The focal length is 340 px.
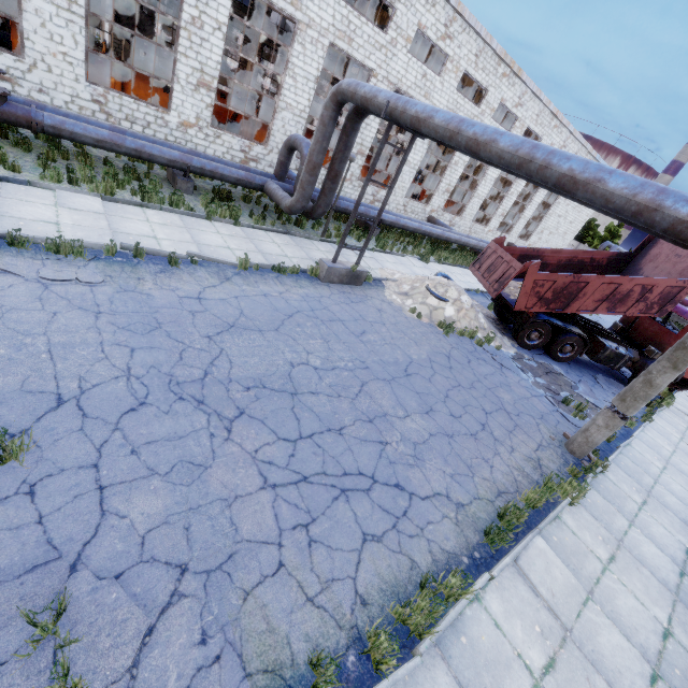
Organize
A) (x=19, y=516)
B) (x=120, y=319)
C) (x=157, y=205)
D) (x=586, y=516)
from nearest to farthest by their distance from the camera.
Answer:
(x=19, y=516)
(x=120, y=319)
(x=586, y=516)
(x=157, y=205)

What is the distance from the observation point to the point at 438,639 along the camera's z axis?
4.03 m

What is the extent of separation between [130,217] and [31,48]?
8.08 meters

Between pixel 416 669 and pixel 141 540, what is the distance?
3.27 m

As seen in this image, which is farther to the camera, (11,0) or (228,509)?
(11,0)

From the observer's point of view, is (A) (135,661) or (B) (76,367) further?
(B) (76,367)

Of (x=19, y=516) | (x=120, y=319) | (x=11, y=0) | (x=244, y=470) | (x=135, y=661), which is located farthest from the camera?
(x=11, y=0)

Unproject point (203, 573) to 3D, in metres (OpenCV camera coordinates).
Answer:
(-1.49, 2.43, 3.65)

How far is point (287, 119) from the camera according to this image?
17016 mm

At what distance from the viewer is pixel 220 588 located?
360 cm

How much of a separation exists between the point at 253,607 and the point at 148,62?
37.1 meters

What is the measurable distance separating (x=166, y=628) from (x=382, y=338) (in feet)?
24.7

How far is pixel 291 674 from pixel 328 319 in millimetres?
7071

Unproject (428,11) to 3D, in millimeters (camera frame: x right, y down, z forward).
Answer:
(4235, -16699, 17266)

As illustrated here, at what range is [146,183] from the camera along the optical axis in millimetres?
11984

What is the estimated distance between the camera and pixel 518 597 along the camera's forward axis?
4879mm

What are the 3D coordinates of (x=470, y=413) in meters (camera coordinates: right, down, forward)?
(3.04, 1.67, 8.29)

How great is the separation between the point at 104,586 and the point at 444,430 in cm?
603

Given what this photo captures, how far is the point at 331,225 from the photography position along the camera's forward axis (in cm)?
1739

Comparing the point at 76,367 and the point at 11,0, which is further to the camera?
the point at 11,0

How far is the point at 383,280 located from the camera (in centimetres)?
1346

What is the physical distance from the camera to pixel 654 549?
6.91 m

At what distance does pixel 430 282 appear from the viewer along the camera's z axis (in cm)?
1327
